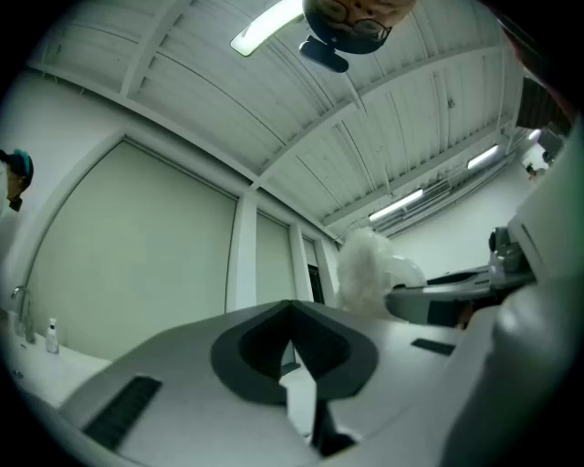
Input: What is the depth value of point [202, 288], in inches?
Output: 37.4 inches.
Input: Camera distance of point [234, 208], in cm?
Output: 162.2 centimeters.
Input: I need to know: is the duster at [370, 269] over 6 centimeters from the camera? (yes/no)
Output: Yes.
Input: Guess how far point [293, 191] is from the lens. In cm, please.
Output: 214.6 centimeters.
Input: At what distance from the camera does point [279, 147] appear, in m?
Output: 1.521 meters.
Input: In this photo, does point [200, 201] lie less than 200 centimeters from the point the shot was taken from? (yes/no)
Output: Yes.
